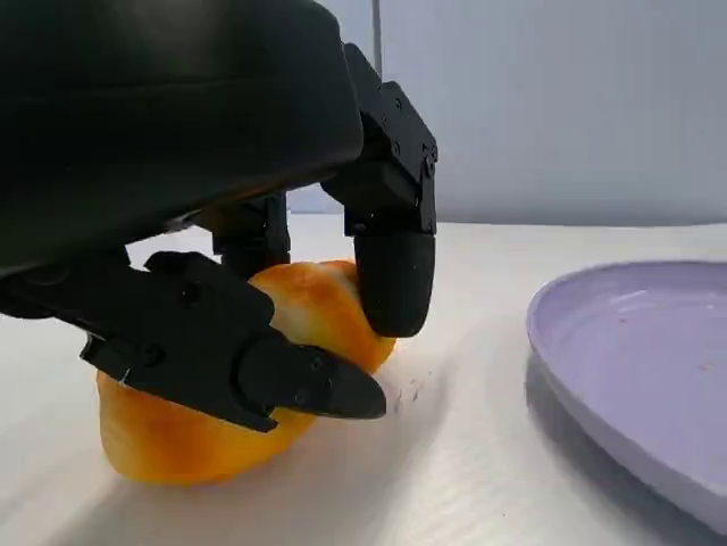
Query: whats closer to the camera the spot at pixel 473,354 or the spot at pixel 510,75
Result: Pretty sure it's the spot at pixel 473,354.
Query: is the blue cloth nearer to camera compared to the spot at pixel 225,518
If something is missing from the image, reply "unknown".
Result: unknown
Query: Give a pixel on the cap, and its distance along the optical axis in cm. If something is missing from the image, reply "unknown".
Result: unknown
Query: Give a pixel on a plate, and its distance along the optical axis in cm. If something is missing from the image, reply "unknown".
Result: 635,364, 18.9 cm
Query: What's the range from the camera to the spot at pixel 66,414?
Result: Maybe 17.4 cm.
